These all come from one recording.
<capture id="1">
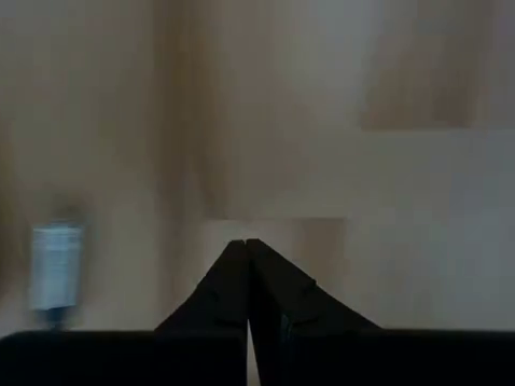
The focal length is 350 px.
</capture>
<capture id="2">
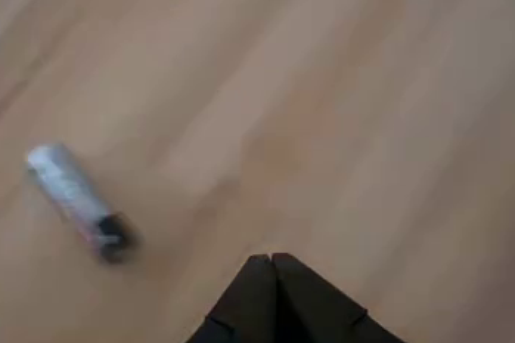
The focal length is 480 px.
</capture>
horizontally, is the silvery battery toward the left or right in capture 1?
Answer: left
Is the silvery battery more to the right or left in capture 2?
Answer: left
